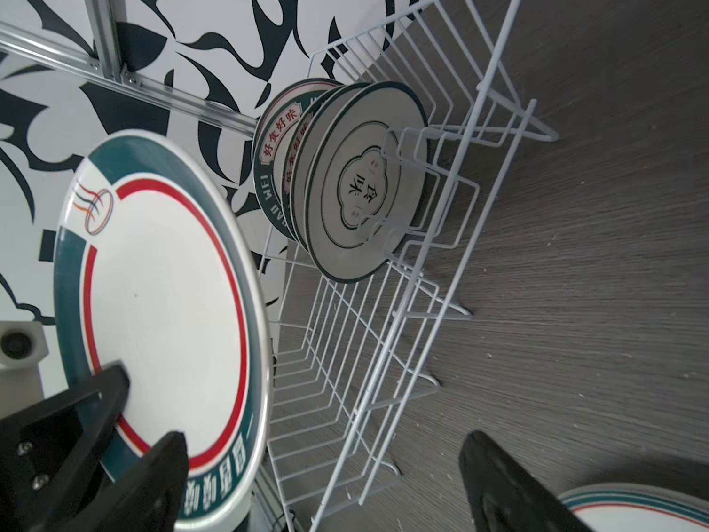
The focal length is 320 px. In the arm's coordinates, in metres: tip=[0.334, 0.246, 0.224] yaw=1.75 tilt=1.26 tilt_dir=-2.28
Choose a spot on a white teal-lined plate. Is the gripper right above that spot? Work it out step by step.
White teal-lined plate: pixel (160, 306)
Where the gripper would land: (648, 424)
Offset right in the image ≈ -0.085 m
Offset up in the image ≈ 0.052 m
Image right, in the arm's axes = (cos(yaw), sin(yaw)) = (cos(1.75), sin(1.75)) = (-0.178, 0.984)
Image up, in the arm's axes = (-sin(yaw), cos(yaw)) = (-0.984, -0.178)
Move = offset right × image right + offset up × image up = -0.085 × (-0.178, 0.984) + 0.052 × (-0.984, -0.178) = (-0.036, -0.093) m
New position = tip + move = (0.334, 0.246) + (-0.036, -0.093) = (0.298, 0.153) m
Length of the move = √((-0.036)² + (-0.093)²) = 0.100 m
Lined up (within 0.02 m)? 0.100 ≥ 0.02, so no
